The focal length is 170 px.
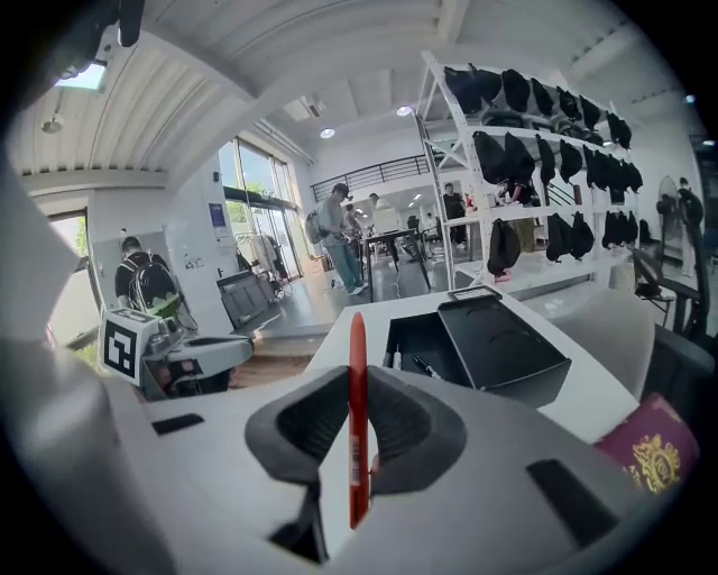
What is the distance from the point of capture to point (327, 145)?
4892mm

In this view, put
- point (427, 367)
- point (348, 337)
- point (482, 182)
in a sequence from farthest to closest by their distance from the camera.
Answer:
point (482, 182), point (348, 337), point (427, 367)

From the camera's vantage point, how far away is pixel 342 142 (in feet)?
15.83

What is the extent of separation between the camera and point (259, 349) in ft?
5.36

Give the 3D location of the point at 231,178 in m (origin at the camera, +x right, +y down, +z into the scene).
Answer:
(-2.916, -2.466, 3.011)

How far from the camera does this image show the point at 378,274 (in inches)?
125.29

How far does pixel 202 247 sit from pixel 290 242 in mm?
3083

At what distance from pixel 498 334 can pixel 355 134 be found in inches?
270.39

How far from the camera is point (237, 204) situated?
3.20 m

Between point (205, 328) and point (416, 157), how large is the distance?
22.992ft

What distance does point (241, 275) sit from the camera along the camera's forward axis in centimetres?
246.1

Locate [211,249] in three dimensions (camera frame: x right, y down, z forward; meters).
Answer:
(-2.401, -0.565, 2.255)

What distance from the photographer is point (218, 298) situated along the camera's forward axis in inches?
76.40

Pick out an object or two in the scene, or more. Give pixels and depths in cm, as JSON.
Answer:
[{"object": "red pen", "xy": [357, 416], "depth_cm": 9.5}]

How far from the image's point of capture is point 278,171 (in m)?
4.65

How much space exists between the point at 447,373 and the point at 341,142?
6851mm

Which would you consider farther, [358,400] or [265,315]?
[265,315]

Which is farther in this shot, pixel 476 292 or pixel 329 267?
pixel 329 267
